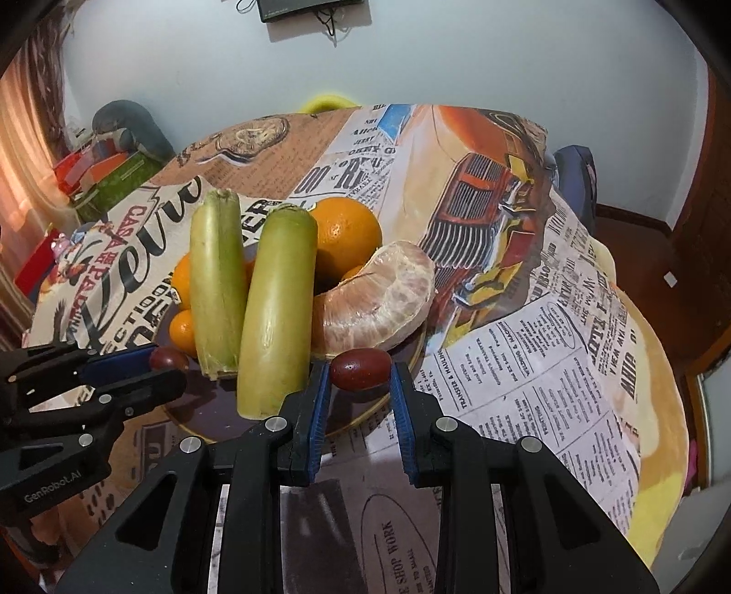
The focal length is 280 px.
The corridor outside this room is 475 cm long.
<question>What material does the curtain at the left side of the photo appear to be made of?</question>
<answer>Fabric</answer>
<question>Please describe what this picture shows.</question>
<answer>A black robotic gripper holds a small dark red oval object in front of a plate of oranges, a peeled citrus piece and two long pale green items, on a surface covered with a newspaper-style print.</answer>
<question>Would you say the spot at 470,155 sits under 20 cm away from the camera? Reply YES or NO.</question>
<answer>NO</answer>
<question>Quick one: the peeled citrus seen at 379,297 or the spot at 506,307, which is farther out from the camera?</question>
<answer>the spot at 506,307</answer>
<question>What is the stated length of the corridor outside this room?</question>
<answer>475 cm</answer>
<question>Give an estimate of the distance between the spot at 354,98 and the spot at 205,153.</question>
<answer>86.6 cm</answer>
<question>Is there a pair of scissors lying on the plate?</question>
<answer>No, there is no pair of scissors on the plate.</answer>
